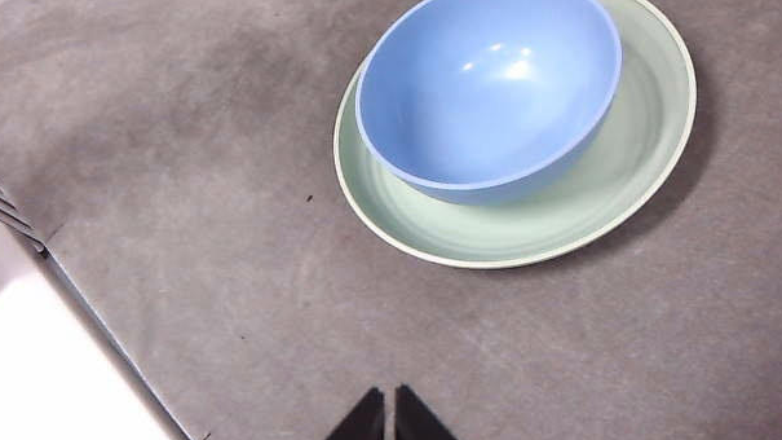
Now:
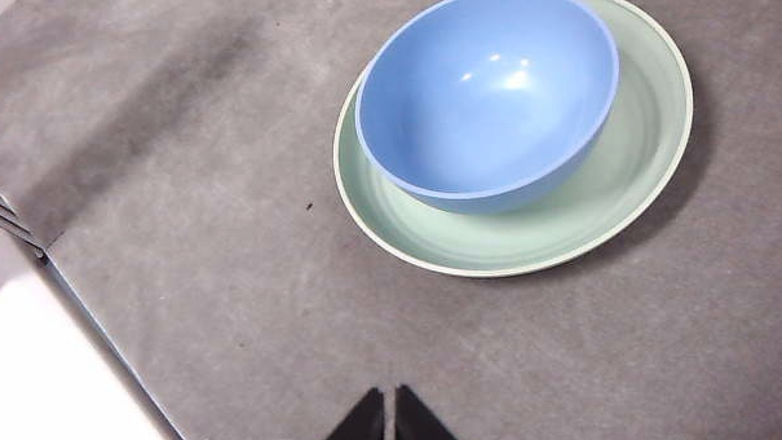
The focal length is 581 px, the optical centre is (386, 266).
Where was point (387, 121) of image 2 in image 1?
[387, 111]
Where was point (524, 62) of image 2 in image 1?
[525, 52]
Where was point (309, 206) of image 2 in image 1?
[309, 198]
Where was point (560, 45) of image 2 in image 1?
[562, 34]
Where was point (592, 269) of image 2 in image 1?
[594, 260]
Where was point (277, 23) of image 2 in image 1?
[276, 14]
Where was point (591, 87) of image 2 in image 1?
[593, 76]
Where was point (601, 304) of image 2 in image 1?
[603, 295]
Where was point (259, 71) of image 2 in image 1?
[258, 62]
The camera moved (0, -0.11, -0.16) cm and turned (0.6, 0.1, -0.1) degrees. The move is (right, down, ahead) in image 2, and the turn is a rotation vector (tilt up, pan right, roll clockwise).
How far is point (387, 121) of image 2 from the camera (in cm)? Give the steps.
Same point in image 1: (387, 111)
Lens distortion: small
With the camera's turn undone = (387, 111) rotated by (-0.6, -0.1, 0.1) degrees = (386, 118)
Parallax in y = 118 - 121 = -3 px, too small to triangulate
Depth by eye ≈ 33.7 cm
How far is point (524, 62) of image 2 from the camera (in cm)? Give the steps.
Same point in image 1: (525, 52)
Lens distortion: small
With the camera's turn undone = (525, 52) rotated by (-0.6, -0.1, 0.1) degrees = (524, 59)
Parallax in y = 59 - 62 = -3 px, too small to triangulate
Depth by eye ≈ 34.3 cm
